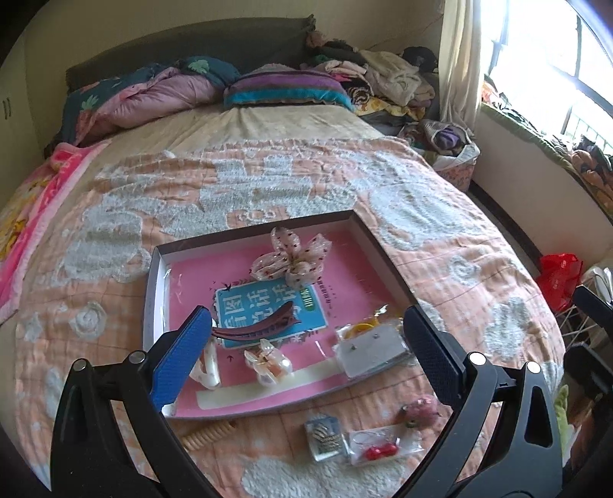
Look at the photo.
Q1. For this photo, is pixel (120,361) or pixel (340,212) closer to the camera?
A1. Pixel (120,361).

Q2. Tell me if pixel (239,335) is nearer to the camera than 6 in. Return a boolean.
A2. False

Q3. Estimate the distance from the camera to pixel (161,299). Roughly is fine.
A3. Roughly 10 in.

Q4. From pixel (120,361), how far is pixel (480,308)? Roughly is fine.
A4. Roughly 20 in.

Q5. depth check: pixel (480,308) vs pixel (269,122), which is farther
A5. Pixel (269,122).

